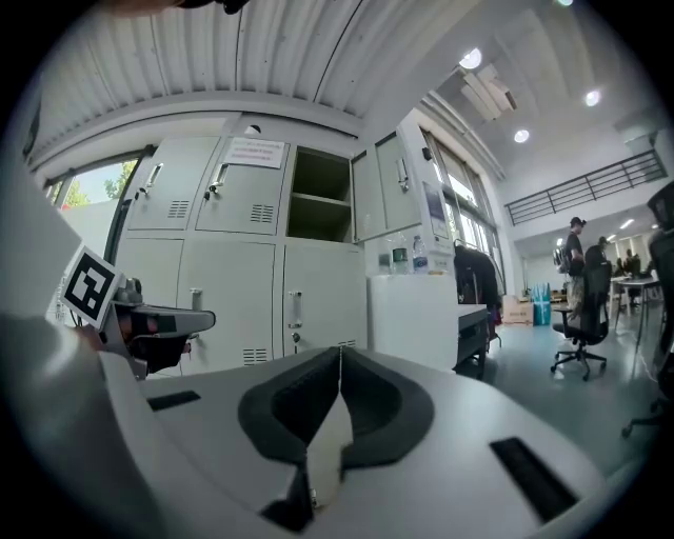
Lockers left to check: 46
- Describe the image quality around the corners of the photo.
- Dark corners with fisheye distortion
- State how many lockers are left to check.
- There are 46 lockers left to check.
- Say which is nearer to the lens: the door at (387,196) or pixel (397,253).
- The door at (387,196).
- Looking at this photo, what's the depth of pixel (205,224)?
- 399 mm.
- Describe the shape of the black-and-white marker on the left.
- The marker is square.
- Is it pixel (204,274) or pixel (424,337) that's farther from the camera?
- Pixel (424,337).
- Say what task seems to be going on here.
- Opening or closing a locker door
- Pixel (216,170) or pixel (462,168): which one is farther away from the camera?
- Pixel (462,168).
